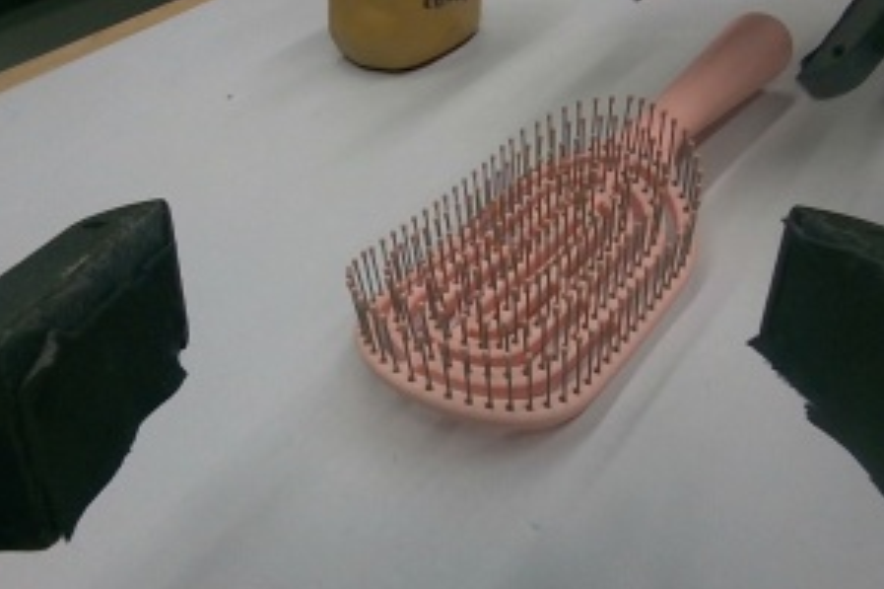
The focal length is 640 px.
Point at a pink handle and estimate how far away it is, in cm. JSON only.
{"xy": [743, 57], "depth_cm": 24.9}
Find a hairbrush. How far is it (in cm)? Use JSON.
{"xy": [512, 291], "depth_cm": 18.5}
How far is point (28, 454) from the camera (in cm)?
6.4
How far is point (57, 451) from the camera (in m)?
0.068
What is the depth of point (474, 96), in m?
0.304
